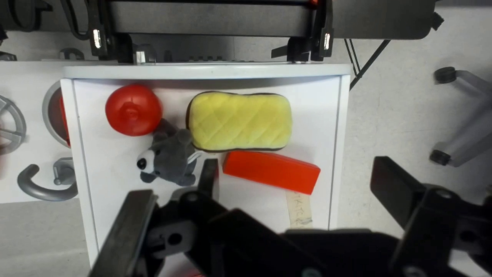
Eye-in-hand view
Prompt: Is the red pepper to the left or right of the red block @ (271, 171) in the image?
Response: Left.

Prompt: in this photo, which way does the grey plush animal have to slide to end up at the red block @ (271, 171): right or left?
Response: Right.

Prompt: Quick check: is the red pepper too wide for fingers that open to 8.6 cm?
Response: No.

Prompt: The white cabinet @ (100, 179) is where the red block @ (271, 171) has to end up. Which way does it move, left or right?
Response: Left.

